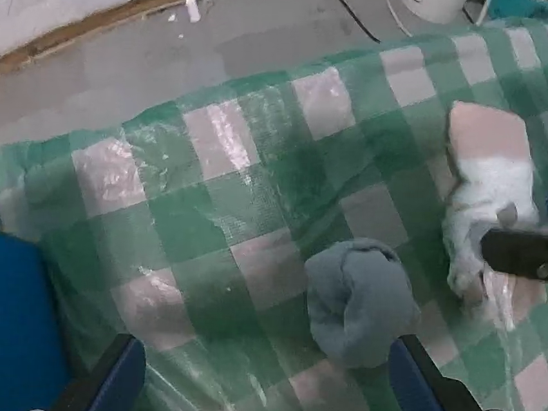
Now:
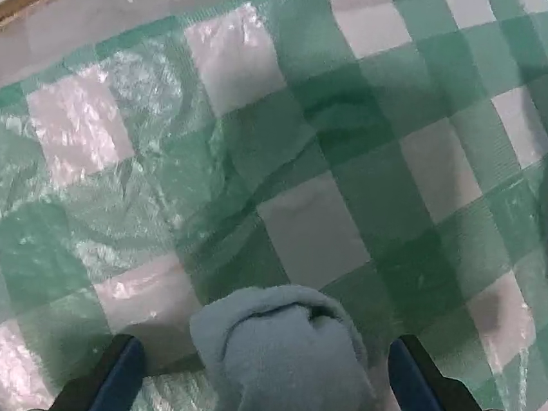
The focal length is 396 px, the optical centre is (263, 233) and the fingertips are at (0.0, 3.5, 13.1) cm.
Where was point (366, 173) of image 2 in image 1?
[405, 183]
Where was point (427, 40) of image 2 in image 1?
[446, 94]
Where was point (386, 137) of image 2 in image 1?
[418, 160]
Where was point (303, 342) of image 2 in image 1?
[384, 270]
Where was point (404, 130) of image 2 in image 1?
[429, 155]
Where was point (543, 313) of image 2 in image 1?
[535, 295]
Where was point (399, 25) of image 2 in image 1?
[428, 83]
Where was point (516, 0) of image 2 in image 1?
[512, 59]
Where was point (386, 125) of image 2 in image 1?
[418, 152]
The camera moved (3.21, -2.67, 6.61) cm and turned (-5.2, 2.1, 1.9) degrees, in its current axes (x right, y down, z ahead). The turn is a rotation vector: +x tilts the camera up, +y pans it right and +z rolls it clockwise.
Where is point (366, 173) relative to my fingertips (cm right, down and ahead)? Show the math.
In image 1: (405, 183)
Lens distortion: too large to triangulate
Depth by eye ~ 13.7 cm
Right of the camera = (x - centre x) * depth / focal length = (366 - 263) * 13.7 / 396 = 3.6 cm
Down from the camera = (y - centre y) * depth / focal length = (173 - 233) * 13.7 / 396 = -2.1 cm
Offset = (right, down, depth) - fingertips = (3.6, -2.1, 13.7) - (0.0, 3.5, 13.1) = (3.6, -5.6, 0.6) cm
Is that point where the fingertips would close? no
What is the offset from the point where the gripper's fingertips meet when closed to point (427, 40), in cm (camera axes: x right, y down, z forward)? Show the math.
In image 1: (446, 94)
Lens distortion: too large to triangulate
Depth by eye ~ 14.1 cm
Right of the camera ~ 6.9 cm
Down from the camera ~ -8.0 cm
Offset = (right, down, depth) - fingertips = (6.9, -8.0, 14.1) - (0.0, 3.5, 13.1) = (6.9, -11.5, 1.0) cm
Is that point where the fingertips would close? no
